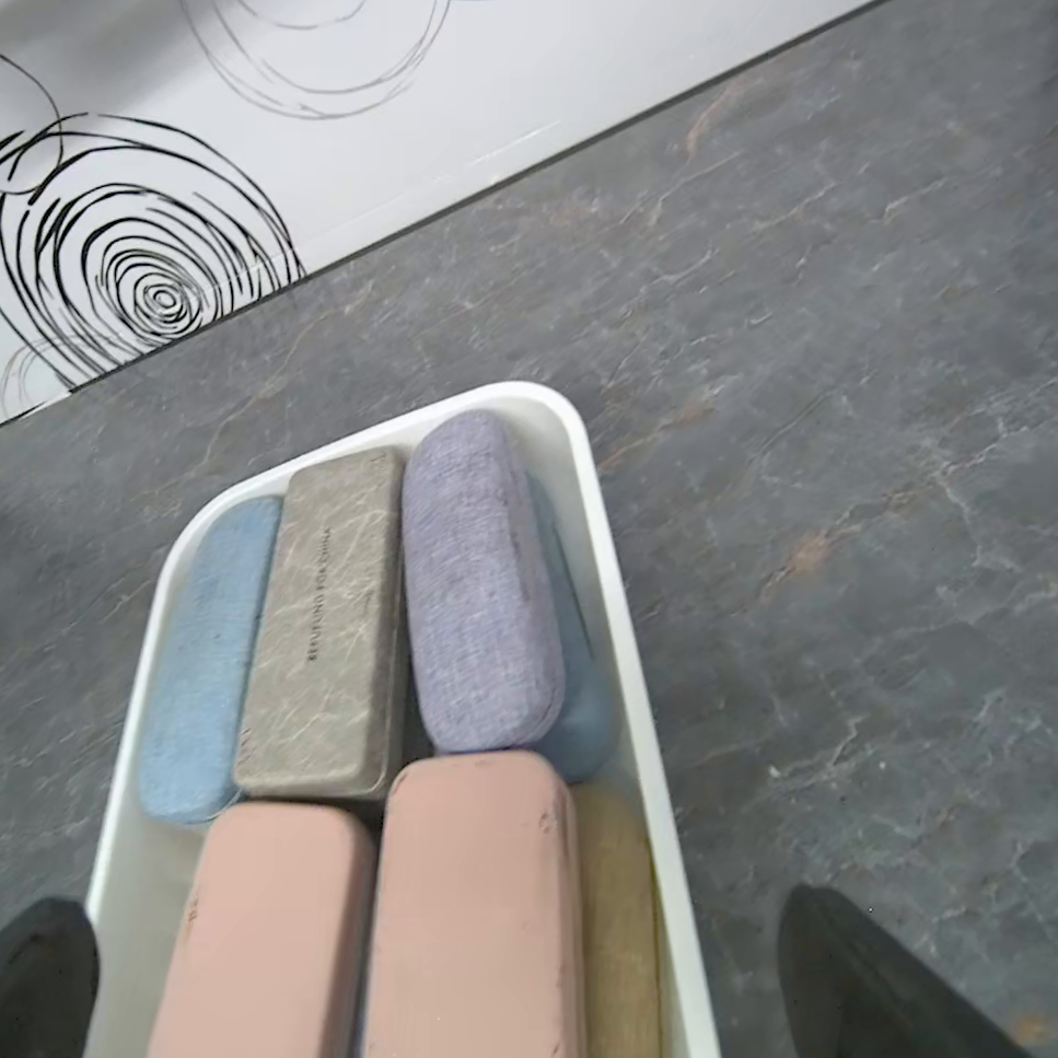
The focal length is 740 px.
[request] What's your best estimate of how long the blue case at [206, 653] is?
a) 10.4cm b) 22.9cm c) 7.0cm d) 15.4cm
[reply] d
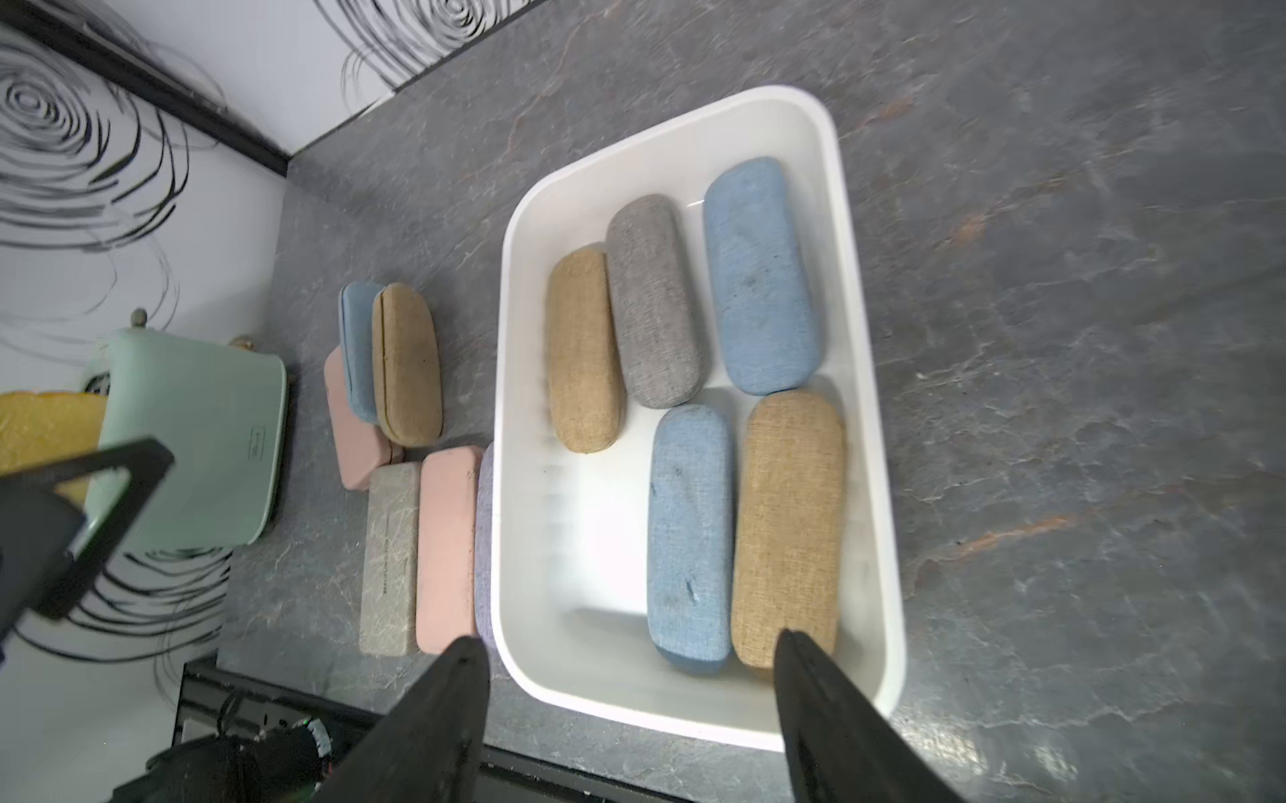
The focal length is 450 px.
[request] What's your best estimate of how long the light blue fabric case at [770, 332] is?
a) 9.5cm b) 15.4cm
[reply] b
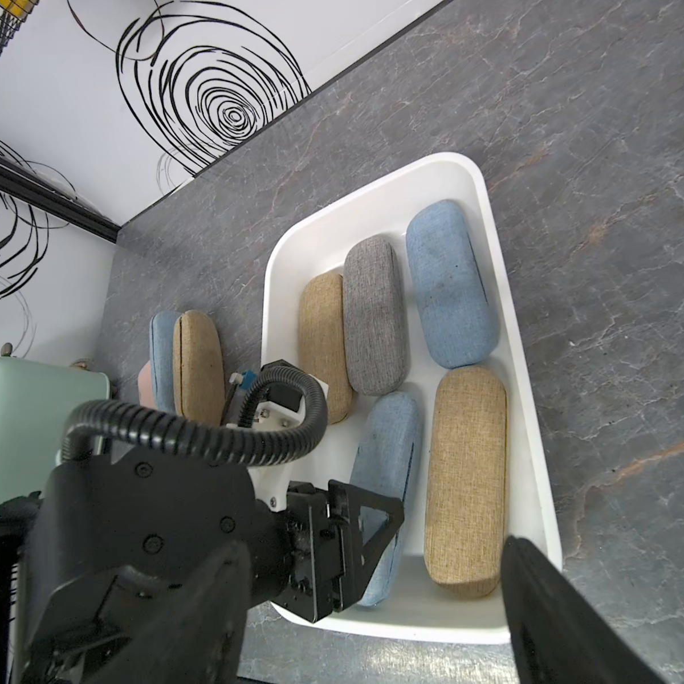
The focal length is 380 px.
[request] What's your best estimate of how long the blue fabric oblong case at [459, 321] is?
a) 10.0cm b) 15.3cm
[reply] b
